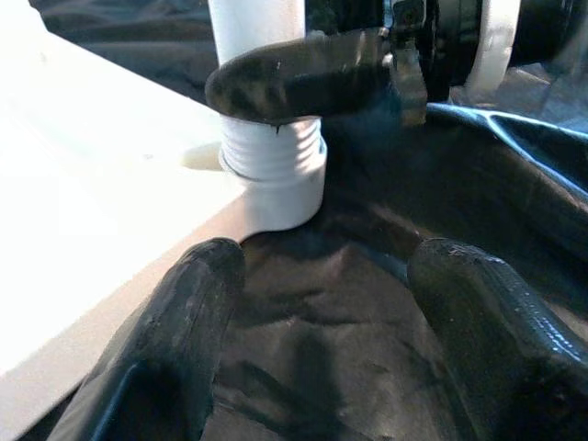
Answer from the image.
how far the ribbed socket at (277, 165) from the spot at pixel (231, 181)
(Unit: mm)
26
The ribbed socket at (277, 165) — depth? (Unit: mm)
172
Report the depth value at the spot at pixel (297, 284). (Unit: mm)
174
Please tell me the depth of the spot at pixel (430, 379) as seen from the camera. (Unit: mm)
140
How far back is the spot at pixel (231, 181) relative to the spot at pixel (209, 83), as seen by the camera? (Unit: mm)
38
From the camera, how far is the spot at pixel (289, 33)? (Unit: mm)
139
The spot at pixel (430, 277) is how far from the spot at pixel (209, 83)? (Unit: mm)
109
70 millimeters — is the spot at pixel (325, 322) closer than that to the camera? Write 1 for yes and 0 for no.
0
